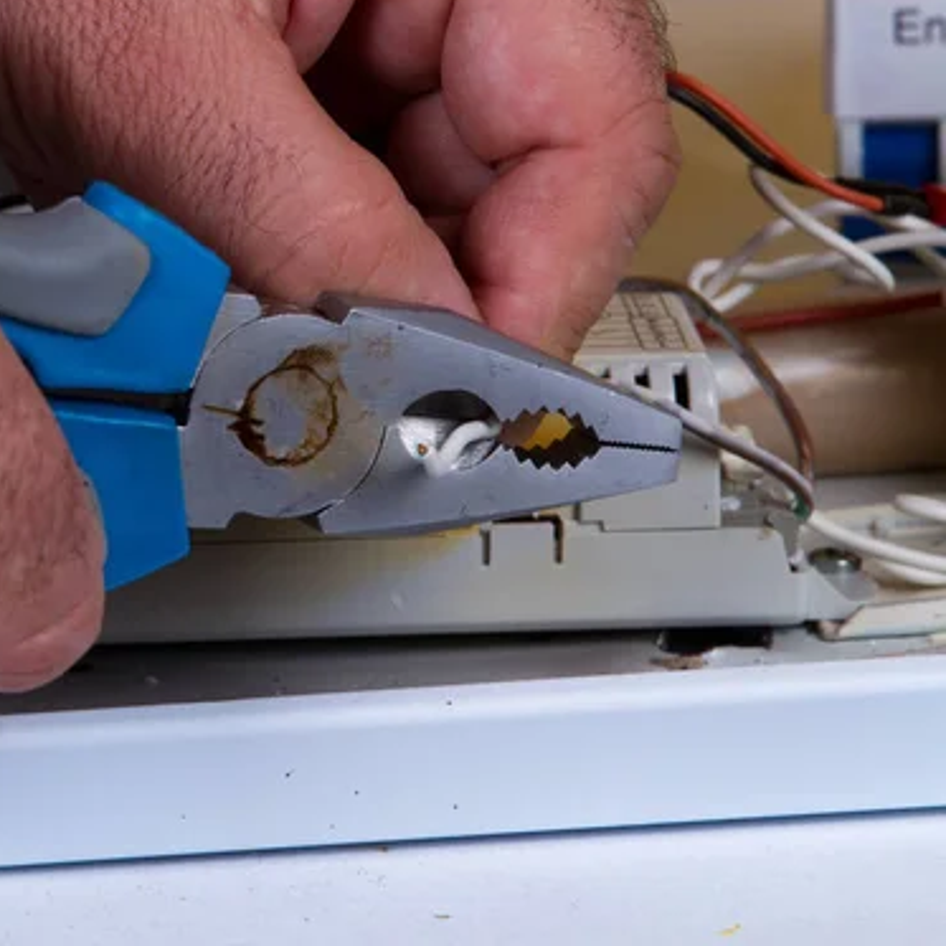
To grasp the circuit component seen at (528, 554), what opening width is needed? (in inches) 1.6 in.
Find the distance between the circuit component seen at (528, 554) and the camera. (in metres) 0.321 m.
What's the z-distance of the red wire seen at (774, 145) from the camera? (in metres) 0.412 m.
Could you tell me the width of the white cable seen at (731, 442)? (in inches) 0.1 in.
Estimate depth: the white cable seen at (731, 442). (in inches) 12.8 in.
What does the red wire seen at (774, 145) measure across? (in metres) 0.002 m.
